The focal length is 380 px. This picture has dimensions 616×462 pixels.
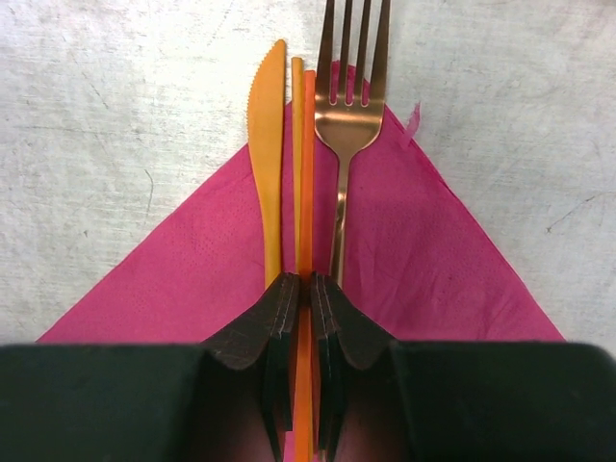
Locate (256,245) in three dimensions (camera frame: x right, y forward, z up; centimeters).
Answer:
(-2.2, 16.5, -0.7)

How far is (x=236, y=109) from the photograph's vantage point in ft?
0.495

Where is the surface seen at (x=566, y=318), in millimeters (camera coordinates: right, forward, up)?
(114, 165, -39)

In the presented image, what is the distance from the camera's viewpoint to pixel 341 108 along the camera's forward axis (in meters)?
0.145

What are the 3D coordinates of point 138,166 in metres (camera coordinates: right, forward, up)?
(-0.072, 0.161, 0.027)

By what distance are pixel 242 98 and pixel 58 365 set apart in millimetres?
133

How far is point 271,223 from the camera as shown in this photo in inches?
6.26

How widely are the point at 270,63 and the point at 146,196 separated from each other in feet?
0.254

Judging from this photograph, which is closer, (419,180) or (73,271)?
(419,180)

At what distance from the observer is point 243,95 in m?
0.149

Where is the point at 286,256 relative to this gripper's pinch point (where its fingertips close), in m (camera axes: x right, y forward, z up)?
(-0.006, 0.015, 0.007)

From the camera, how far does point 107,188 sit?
0.541 ft

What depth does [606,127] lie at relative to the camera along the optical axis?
14.2 cm

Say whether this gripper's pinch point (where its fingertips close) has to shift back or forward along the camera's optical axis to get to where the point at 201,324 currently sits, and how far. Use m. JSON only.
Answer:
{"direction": "forward", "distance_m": 0.030}

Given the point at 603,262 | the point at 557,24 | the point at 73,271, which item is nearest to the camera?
the point at 557,24

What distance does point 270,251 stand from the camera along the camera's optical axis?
16.2 cm

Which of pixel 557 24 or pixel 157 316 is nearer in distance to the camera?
pixel 557 24

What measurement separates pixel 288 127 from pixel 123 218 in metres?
0.085

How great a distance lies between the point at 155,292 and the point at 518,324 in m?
0.164

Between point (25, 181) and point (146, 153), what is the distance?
5.9 cm

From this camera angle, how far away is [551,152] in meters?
0.146

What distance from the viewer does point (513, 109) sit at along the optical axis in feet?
0.468

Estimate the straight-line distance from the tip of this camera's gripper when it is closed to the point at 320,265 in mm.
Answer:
17

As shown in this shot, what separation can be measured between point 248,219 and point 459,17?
111 mm

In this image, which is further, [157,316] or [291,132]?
[157,316]

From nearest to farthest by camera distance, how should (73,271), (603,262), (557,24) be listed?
(557,24) → (603,262) → (73,271)

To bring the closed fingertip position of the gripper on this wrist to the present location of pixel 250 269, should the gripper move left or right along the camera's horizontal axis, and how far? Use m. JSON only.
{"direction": "left", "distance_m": 0.022}
